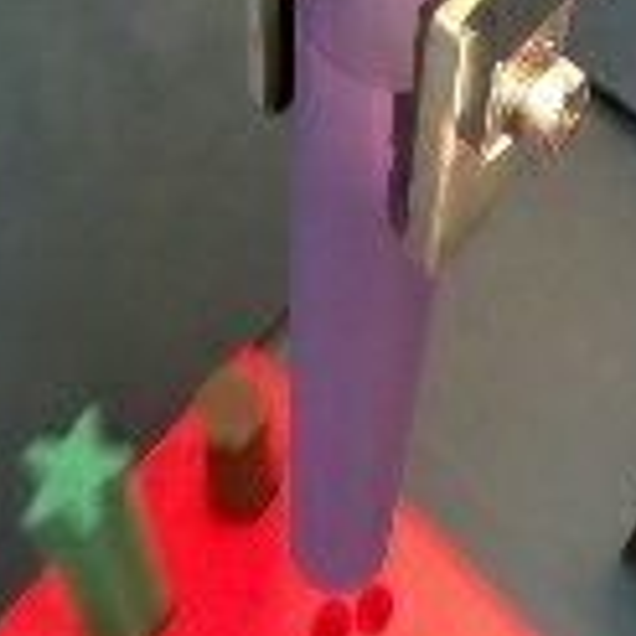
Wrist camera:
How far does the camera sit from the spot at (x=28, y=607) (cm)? I'd estimate 35.6cm.
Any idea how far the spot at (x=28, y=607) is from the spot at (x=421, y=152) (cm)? Estimated: 29.8cm.
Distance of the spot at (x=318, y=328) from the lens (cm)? Estimated at 17.4cm.
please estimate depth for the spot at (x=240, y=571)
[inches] It's roughly 14.4in from the lens.
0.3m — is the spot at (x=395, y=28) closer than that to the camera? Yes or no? yes
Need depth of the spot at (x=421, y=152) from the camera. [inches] Looks like 4.8in.
